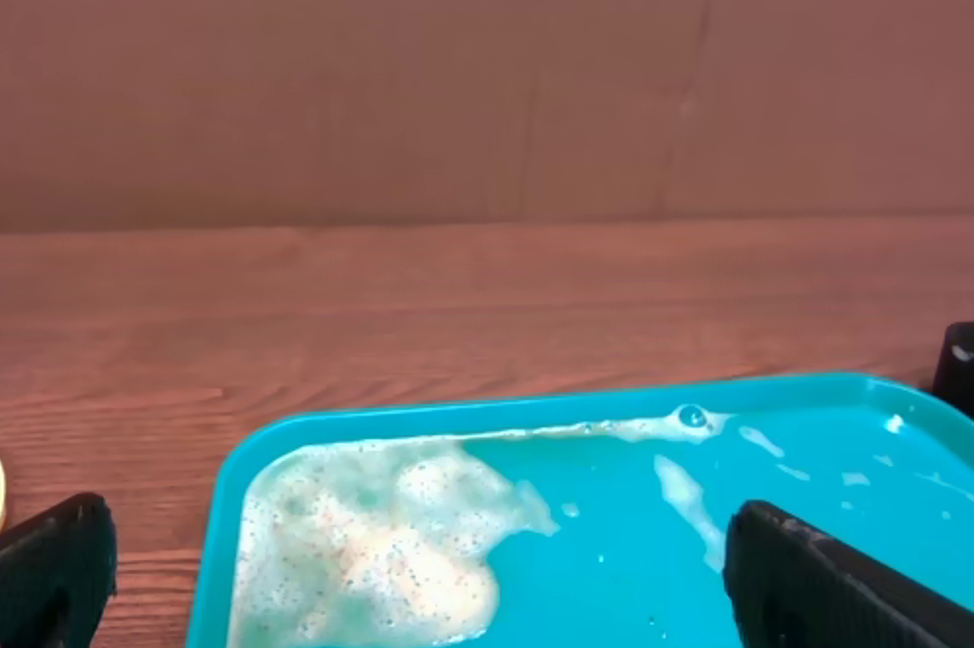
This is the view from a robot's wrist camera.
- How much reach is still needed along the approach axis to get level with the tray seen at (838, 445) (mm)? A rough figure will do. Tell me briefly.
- 213 millimeters forward.
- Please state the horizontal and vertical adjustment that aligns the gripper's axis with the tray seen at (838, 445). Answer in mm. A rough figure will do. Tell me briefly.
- Go 233 millimeters right and 156 millimeters down.
